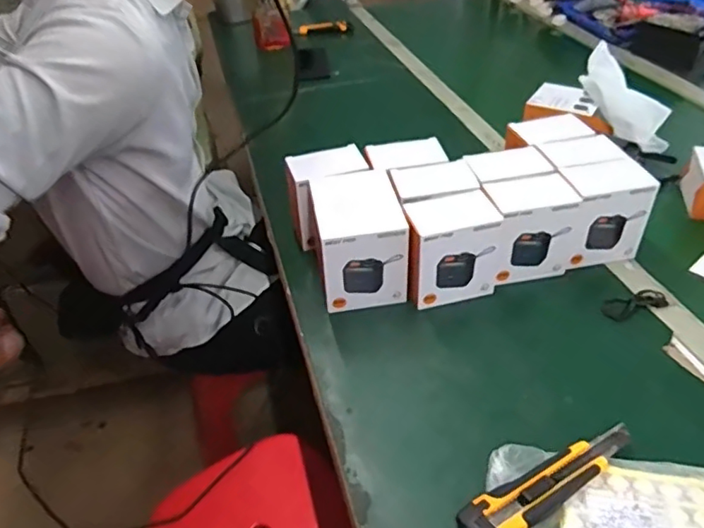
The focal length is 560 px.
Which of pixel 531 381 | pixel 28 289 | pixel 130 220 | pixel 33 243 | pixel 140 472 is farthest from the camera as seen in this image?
pixel 140 472

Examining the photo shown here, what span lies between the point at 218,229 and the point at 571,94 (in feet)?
2.188

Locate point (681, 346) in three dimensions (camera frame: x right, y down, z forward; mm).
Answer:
(359, 90, 615)

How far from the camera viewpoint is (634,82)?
4.199 ft

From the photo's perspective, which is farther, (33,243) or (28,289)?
(28,289)

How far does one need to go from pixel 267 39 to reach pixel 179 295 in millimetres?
835

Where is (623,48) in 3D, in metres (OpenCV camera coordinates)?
(0.625, -0.497, 1.302)

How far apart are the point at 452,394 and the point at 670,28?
1069mm

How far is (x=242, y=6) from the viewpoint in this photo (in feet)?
5.348

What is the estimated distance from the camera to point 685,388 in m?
0.569

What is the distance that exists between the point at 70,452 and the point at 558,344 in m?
1.362

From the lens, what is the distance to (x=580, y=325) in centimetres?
65.1

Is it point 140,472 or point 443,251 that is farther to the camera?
point 140,472

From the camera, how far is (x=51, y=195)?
68.5cm

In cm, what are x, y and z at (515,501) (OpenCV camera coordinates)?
(13.7, 19.9, 47.3)

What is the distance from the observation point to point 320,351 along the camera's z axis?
25.24 inches

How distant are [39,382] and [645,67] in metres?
1.629

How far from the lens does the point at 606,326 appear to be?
64.6cm

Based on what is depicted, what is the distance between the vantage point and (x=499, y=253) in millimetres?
660

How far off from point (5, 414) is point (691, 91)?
177.1cm

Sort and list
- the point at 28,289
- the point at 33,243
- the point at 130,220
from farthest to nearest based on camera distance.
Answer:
the point at 28,289 → the point at 33,243 → the point at 130,220

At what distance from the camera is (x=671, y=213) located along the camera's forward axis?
848 millimetres

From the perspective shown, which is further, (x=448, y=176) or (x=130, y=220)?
(x=130, y=220)
